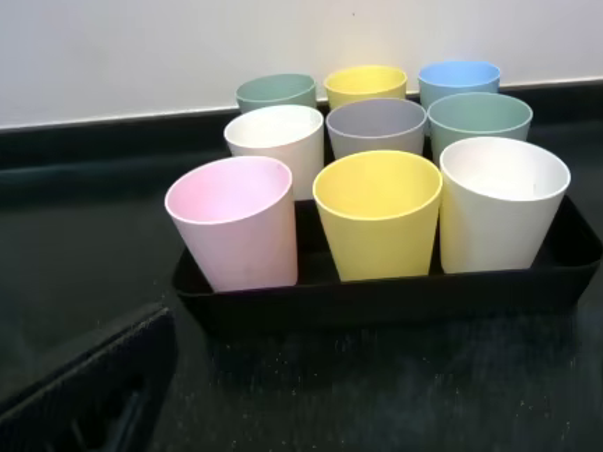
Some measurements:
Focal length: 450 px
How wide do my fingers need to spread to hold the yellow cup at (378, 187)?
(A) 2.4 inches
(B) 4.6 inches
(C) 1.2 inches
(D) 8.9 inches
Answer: (A)
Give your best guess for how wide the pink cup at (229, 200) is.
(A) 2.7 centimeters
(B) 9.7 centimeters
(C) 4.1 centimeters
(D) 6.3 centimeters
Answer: (D)
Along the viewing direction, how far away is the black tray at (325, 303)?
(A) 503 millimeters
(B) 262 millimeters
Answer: (B)
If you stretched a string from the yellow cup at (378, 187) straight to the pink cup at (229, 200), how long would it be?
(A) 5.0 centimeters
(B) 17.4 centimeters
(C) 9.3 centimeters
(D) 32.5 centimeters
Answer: (C)
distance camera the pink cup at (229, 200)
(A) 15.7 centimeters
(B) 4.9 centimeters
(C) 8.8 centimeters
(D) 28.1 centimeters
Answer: (D)
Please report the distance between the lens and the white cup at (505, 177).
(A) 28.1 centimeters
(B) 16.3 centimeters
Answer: (A)
